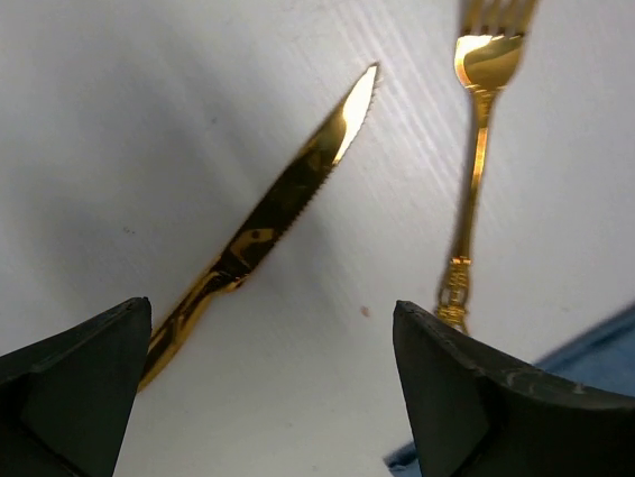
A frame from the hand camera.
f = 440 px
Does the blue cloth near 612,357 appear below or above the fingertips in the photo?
Below
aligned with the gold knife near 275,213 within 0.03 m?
Yes
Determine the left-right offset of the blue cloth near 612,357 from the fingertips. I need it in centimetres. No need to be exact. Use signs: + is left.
-18
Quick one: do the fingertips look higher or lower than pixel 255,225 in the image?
Lower
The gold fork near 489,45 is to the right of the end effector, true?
Yes
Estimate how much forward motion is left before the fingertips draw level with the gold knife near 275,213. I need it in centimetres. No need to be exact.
6
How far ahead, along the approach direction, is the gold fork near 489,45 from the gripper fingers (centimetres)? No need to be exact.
10
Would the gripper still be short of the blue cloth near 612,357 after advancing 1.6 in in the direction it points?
No
